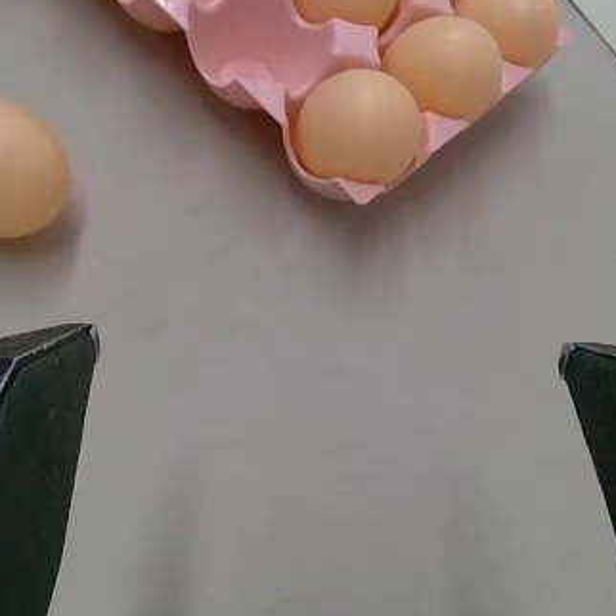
**Question:** Is the breadth of the smooth pale orange-tan egg seen at column 360, row 121 smaller than 5.6cm?
**Answer:** Yes.

